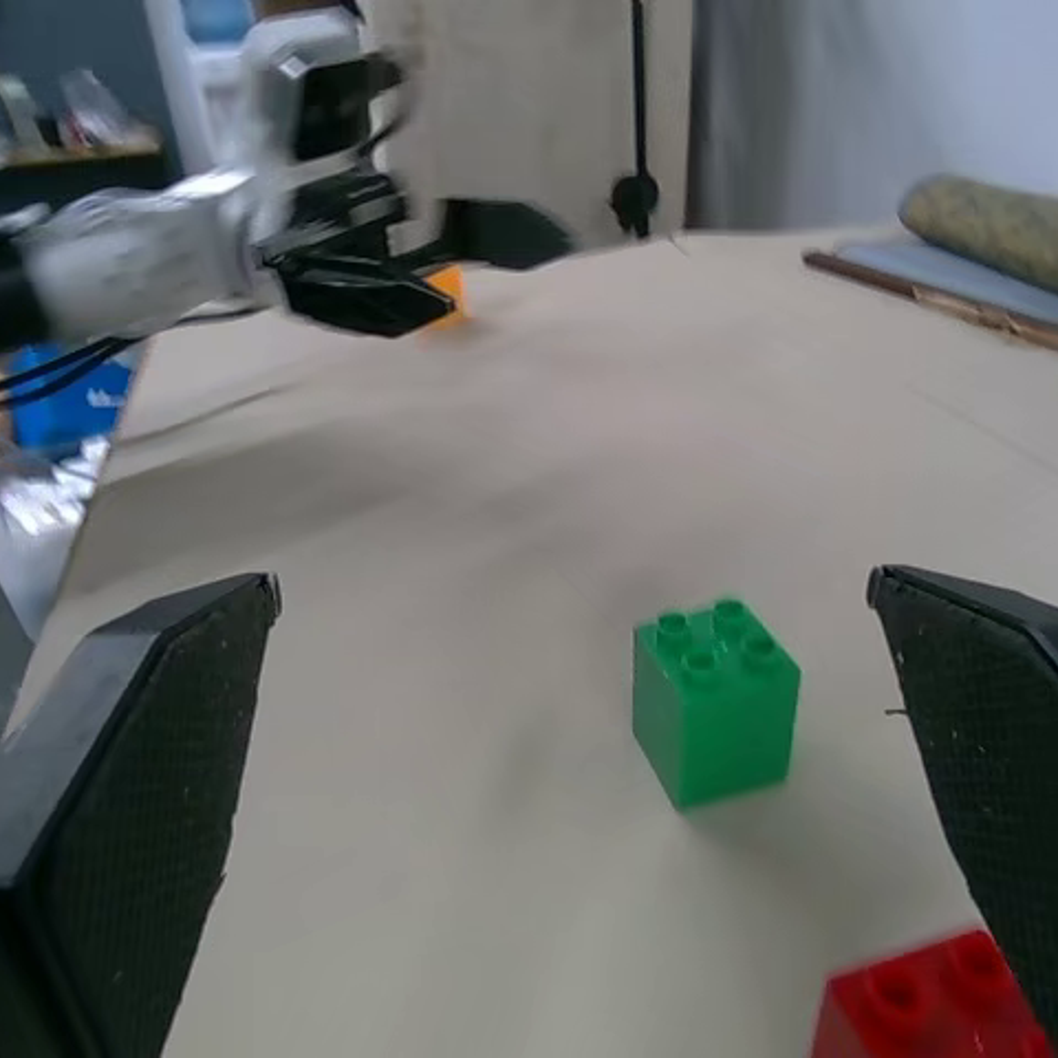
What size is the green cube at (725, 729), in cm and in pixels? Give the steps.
True span ≈ 4.9 cm
Edges: (692, 612), (743, 794)
Span in pixels = sqrt((743 - 692)^2 + (794 - 612)^2) = 189 px
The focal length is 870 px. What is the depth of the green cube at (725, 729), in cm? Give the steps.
Distance from the camera = focal length * true span / span in pixels = 870 * 4.9 / 189 = 22.6 cm
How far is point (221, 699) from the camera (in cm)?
8.4
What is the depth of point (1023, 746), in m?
0.074
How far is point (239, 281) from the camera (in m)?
0.378
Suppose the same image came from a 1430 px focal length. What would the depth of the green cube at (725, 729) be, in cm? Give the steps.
Distance from the camera = focal length * true span / span in pixels = 1430 * 4.9 / 189 = 37.1 cm
